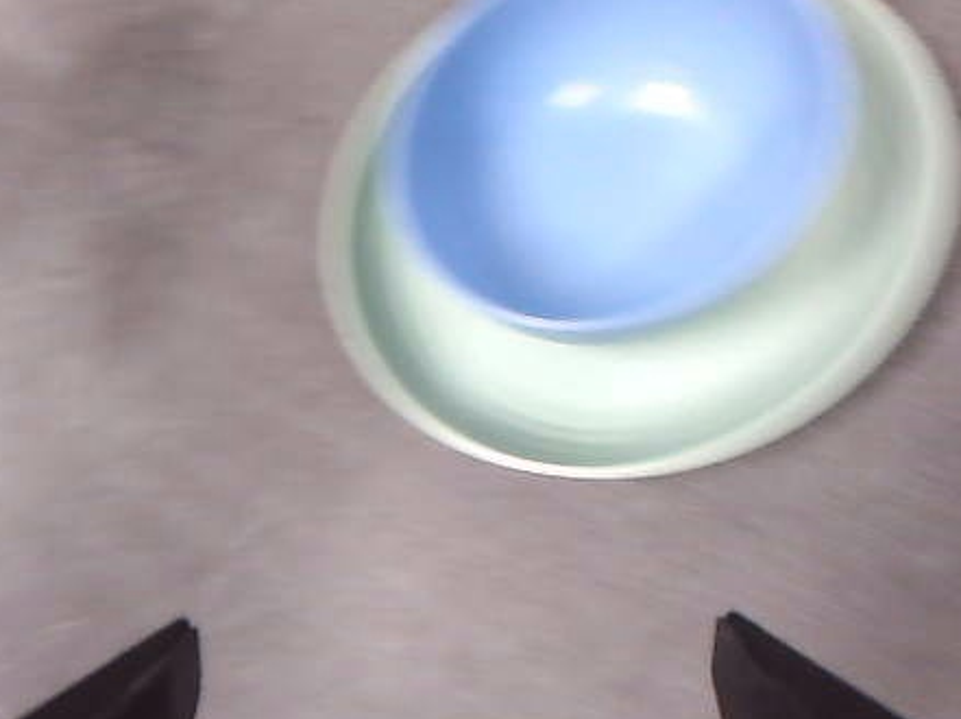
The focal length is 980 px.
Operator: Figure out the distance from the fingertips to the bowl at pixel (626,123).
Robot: 28cm
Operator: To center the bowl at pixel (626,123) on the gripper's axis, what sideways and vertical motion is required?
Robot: right by 6cm / up by 4cm
